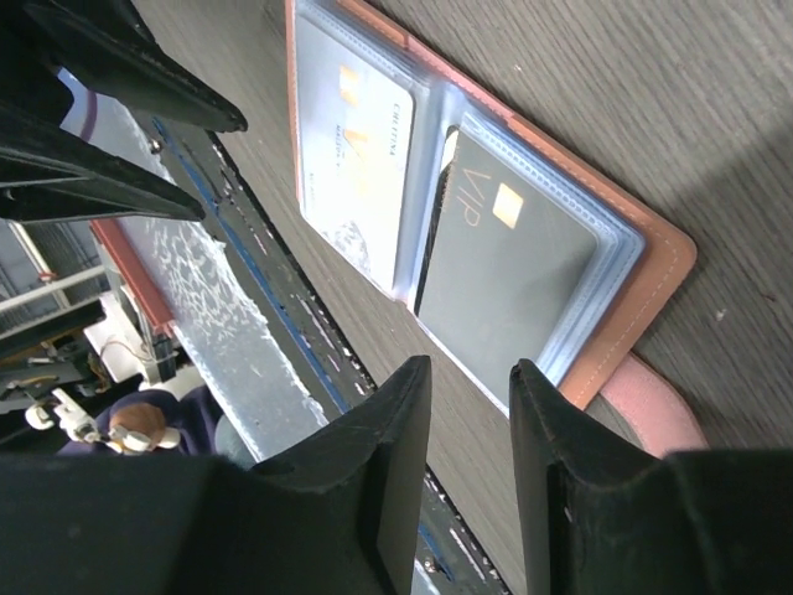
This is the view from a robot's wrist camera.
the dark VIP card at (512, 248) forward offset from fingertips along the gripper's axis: 0.026 m.
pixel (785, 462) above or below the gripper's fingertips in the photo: Below.
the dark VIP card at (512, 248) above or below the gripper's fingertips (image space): Above.
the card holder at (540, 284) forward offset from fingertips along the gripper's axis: 0.017 m.
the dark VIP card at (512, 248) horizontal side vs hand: Right.
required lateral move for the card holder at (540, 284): Right.
